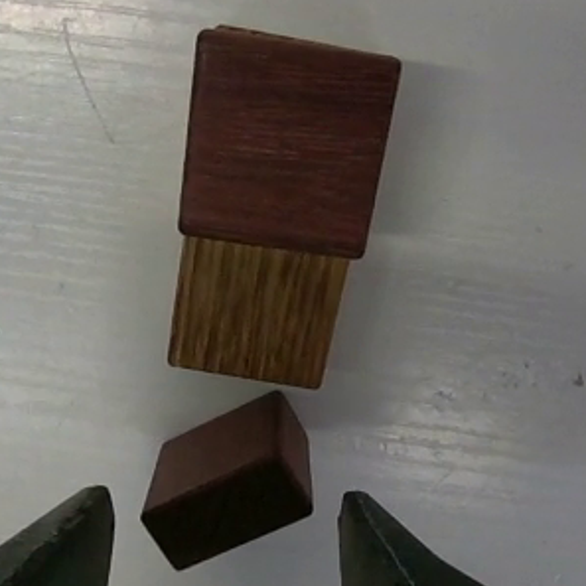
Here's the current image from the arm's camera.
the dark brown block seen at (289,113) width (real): 0.029 m
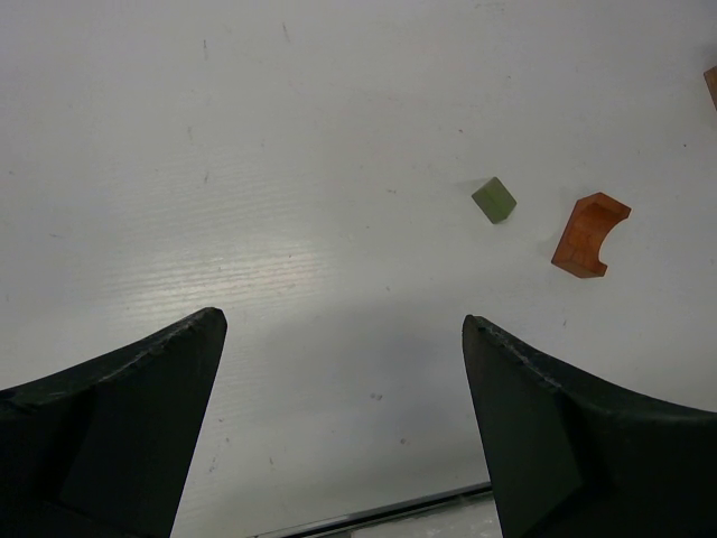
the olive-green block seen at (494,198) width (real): 0.027 m
